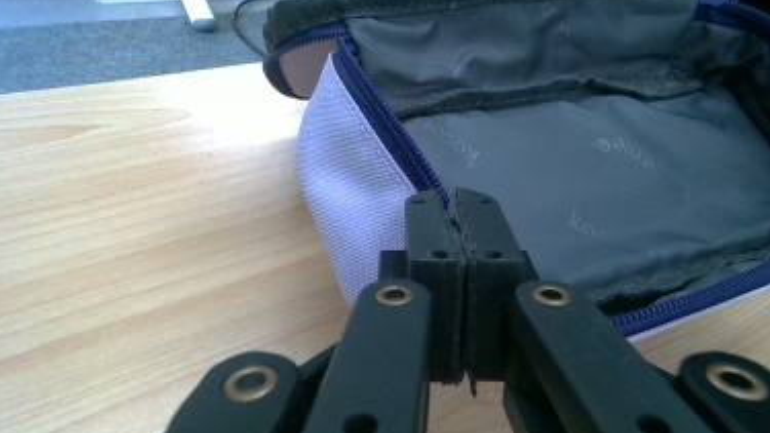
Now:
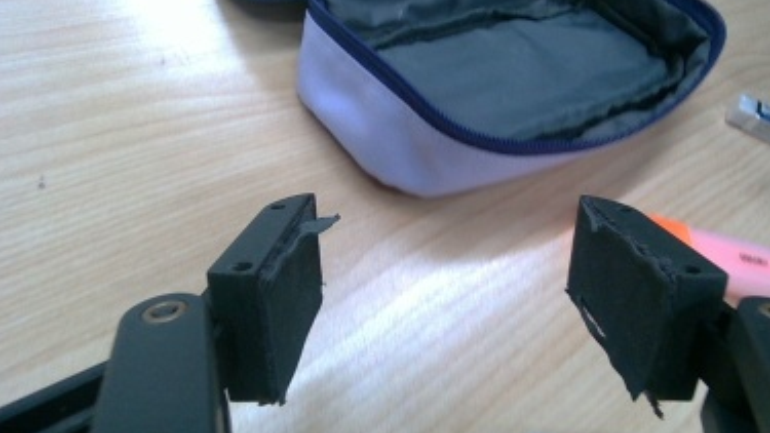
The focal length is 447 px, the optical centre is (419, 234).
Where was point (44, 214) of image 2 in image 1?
out of view
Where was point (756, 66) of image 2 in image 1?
out of view
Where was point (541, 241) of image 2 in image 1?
out of view
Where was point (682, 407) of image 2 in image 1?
out of view
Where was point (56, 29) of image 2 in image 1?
[66, 423]
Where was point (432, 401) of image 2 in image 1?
out of view
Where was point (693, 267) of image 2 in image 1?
on the gripper
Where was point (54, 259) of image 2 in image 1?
out of view
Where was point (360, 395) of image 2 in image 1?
out of view
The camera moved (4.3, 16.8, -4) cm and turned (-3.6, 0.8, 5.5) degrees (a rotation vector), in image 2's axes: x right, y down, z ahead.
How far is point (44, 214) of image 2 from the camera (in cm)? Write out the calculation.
Match in image 1: out of view, so can't triangulate
Depth ≈ 15.4 cm
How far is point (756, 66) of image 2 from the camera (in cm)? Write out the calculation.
Match in image 1: out of view, so can't triangulate
Depth ≈ 30.7 cm
